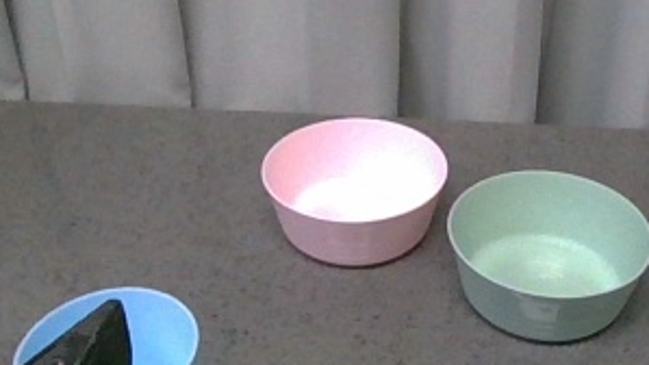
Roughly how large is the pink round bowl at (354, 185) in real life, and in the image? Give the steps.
Actual size ~ 11.2 cm
Opposite edges: (268, 192), (439, 192)
Apparent size = 439 - 268 = 171 px
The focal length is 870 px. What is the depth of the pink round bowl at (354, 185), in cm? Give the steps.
Distance from the camera = focal length * actual size / apparent size = 870 * 11.2 / 171 = 57.0 cm
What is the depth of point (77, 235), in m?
0.57
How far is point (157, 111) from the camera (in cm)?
71.6
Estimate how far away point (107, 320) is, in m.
0.09
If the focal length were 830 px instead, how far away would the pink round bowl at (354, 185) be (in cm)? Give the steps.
Distance from the camera = focal length * actual size / apparent size = 830 * 11.2 / 171 = 54.4 cm
